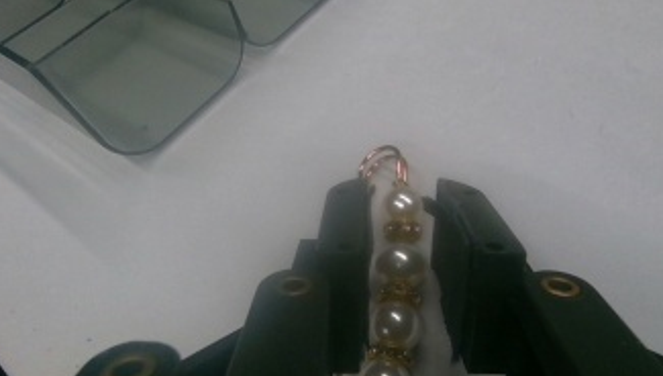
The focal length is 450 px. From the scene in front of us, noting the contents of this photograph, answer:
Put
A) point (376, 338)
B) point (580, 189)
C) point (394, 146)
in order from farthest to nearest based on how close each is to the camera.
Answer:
point (394, 146) → point (580, 189) → point (376, 338)

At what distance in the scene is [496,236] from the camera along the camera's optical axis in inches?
2.84

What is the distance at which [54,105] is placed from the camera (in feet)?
0.59

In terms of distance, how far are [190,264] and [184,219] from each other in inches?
0.62

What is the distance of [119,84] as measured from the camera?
0.583 ft

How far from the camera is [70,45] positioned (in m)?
0.20

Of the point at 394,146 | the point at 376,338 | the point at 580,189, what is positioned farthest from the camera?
the point at 394,146

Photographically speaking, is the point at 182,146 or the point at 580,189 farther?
the point at 182,146

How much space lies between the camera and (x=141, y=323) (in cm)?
11.7

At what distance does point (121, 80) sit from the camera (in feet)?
0.59

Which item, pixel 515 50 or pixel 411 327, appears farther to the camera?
pixel 515 50

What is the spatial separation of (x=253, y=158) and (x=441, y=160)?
59 millimetres

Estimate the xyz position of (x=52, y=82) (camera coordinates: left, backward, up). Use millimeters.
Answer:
(110, -185, 41)

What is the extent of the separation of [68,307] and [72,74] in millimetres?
105

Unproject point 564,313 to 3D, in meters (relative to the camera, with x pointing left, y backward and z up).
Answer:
(-0.032, -0.057, -0.017)

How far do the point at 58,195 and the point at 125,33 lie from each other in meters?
0.08

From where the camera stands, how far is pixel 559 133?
12.6cm

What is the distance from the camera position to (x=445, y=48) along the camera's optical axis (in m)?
0.16

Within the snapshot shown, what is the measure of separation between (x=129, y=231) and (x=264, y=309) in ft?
0.29

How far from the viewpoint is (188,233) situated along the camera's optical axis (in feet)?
0.43

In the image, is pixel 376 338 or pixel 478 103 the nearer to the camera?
pixel 376 338

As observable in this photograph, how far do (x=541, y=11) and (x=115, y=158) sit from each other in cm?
16.0

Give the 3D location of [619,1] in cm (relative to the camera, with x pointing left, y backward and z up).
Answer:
(-10.5, -15.4, 6.8)
